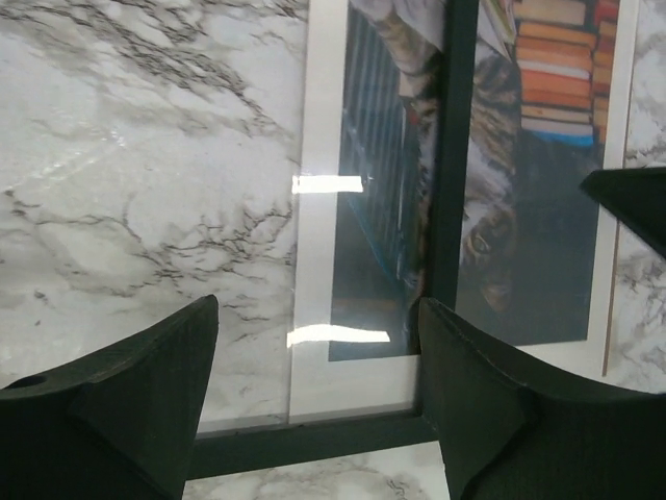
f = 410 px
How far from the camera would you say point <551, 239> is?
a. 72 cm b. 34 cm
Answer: b
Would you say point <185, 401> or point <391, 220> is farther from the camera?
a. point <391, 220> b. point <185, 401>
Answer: a
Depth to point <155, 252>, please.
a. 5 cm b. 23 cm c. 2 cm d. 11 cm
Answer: b
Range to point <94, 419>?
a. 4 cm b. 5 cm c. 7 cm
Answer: c
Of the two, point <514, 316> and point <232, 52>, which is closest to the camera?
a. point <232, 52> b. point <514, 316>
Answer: a
